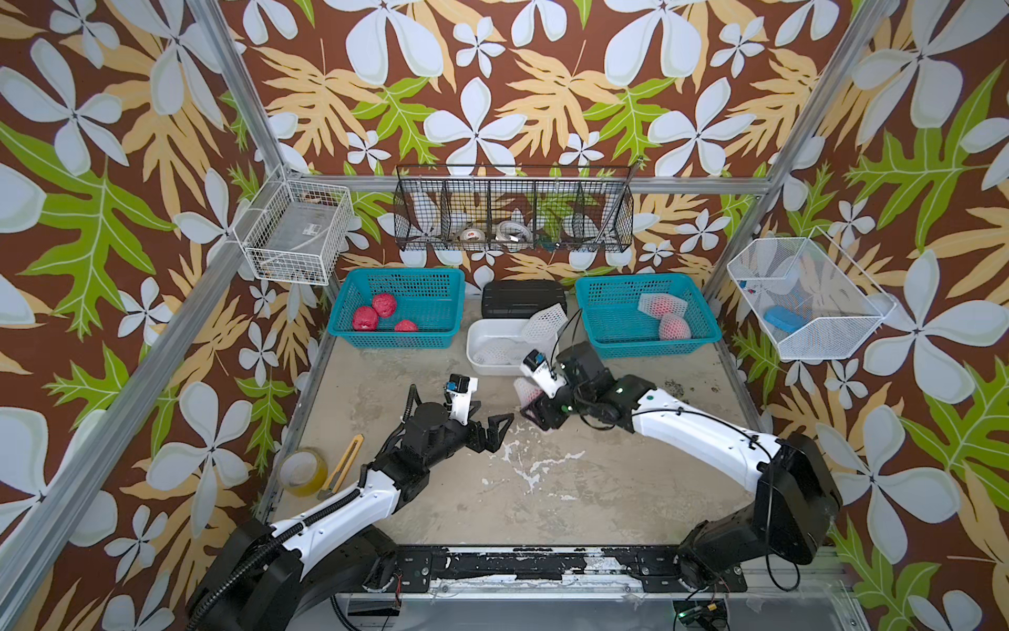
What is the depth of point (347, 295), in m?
1.139
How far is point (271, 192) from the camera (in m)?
0.878
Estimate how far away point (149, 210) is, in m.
0.592
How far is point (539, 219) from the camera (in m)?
1.013
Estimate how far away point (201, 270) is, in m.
0.696
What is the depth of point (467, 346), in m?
1.029
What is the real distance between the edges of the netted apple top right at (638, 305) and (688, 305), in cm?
13.7
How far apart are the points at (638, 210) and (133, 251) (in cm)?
103.2
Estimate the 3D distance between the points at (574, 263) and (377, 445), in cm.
74.8
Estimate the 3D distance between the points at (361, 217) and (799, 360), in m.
1.135
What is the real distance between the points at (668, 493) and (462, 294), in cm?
72.6
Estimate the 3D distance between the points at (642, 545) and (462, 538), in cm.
37.1
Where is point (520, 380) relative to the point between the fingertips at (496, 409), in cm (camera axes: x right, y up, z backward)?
5.1, 5.9, -2.1
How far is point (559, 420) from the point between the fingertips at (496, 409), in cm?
14.4
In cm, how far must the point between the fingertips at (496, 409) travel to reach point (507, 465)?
16.8
